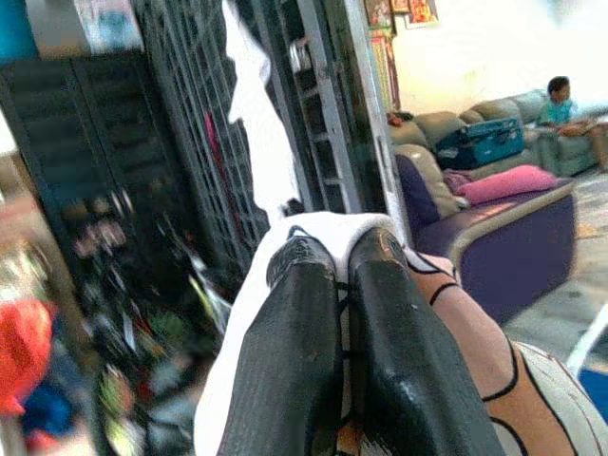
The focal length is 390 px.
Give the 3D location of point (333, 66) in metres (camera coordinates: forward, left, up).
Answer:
(0.991, -0.074, 0.411)

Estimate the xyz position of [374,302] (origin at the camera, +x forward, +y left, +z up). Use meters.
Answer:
(0.067, -0.012, -0.014)

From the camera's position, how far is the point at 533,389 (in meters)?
0.100

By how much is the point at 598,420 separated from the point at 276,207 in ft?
4.044

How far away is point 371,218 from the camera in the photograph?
96mm

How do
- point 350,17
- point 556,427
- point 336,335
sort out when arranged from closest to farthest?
point 336,335
point 556,427
point 350,17

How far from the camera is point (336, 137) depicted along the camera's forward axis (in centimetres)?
104.8

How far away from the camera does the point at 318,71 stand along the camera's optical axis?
3.310 feet

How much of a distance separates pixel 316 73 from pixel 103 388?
1136mm

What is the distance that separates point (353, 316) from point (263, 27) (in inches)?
44.11

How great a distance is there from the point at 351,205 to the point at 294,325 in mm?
1054

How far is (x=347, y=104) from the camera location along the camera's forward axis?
3.368 ft

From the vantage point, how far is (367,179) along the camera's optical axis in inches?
43.09

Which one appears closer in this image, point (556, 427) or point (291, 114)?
point (556, 427)

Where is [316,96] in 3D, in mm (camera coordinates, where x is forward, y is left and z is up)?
(1053, -32, 352)

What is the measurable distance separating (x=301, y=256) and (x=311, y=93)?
1049 millimetres

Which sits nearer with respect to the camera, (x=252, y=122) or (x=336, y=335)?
(x=336, y=335)

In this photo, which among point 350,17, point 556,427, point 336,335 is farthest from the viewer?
point 350,17

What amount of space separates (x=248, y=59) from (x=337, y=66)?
0.300m

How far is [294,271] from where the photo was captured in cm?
7.4

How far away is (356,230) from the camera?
9.1cm

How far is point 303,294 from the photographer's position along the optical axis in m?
0.067
